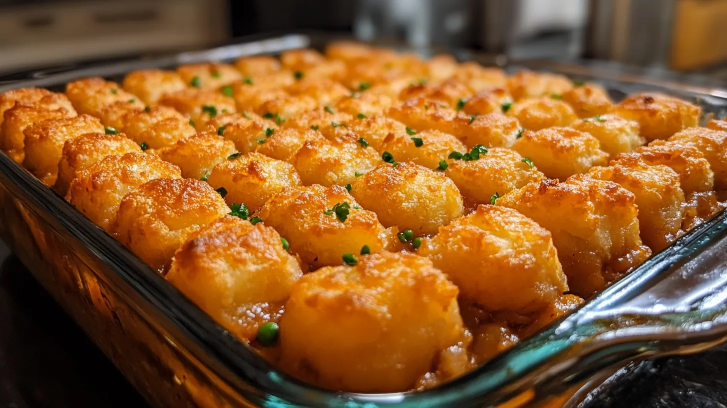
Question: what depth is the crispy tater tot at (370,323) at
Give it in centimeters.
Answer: 17.0 centimeters

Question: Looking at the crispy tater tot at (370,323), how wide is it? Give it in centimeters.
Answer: 3.2 centimeters

